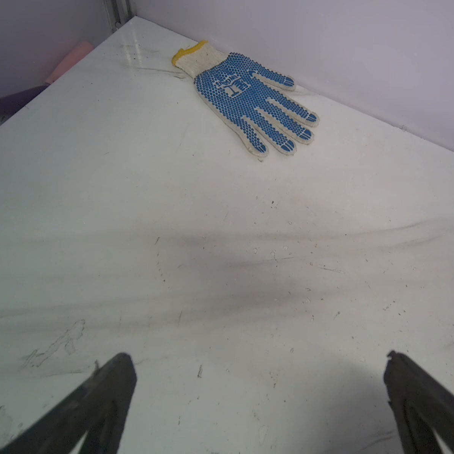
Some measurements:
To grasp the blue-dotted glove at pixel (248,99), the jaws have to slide left.
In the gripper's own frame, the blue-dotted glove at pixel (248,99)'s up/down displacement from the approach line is 71 mm up.
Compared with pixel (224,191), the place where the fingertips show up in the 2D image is lower.
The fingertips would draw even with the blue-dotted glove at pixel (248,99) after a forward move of 337 mm.
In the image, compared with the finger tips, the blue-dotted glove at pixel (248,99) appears higher.
